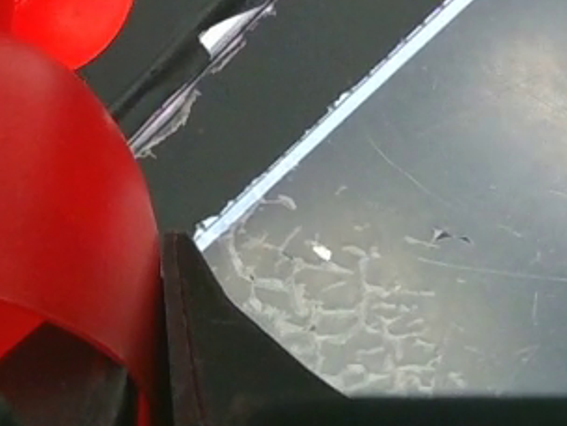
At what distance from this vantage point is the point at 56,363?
8.4cm

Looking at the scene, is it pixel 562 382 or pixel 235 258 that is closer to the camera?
pixel 235 258

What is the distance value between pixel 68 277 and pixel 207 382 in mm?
26

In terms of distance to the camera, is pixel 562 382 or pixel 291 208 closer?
pixel 291 208

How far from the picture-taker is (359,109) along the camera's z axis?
38.3 centimetres

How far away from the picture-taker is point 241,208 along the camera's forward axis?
398 mm

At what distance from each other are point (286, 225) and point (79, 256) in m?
0.310

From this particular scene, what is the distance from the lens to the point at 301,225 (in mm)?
412

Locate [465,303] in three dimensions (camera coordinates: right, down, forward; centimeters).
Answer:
(9.7, 4.8, 46.3)

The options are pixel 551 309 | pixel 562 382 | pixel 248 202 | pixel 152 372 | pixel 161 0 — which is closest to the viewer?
pixel 152 372

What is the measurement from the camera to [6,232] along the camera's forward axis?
95 millimetres

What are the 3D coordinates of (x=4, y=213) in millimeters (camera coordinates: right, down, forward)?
(-35, 0, 97)

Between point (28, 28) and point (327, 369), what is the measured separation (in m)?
0.298

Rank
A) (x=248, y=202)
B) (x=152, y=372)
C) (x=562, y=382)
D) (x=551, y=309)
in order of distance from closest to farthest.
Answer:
(x=152, y=372), (x=248, y=202), (x=551, y=309), (x=562, y=382)

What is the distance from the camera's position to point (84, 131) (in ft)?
0.419

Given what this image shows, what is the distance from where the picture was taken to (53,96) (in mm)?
127

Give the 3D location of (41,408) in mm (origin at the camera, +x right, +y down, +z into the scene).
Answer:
(-22, 17, 70)

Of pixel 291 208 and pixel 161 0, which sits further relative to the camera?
pixel 291 208

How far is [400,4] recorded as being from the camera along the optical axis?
0.359 meters

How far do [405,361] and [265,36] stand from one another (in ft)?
0.713

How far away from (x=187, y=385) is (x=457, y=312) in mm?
401

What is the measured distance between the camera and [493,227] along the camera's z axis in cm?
43.9

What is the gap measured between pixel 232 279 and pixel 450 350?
0.140m
